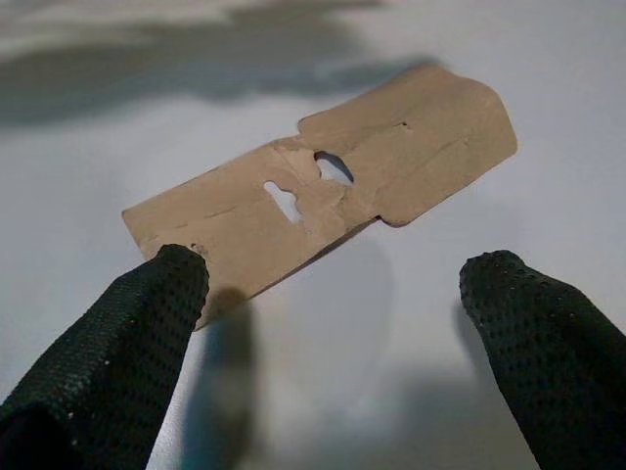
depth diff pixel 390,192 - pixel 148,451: 7 cm
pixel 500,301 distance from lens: 8 cm
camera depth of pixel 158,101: 16 cm
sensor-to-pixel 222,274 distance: 12 cm
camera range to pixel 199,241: 13 cm
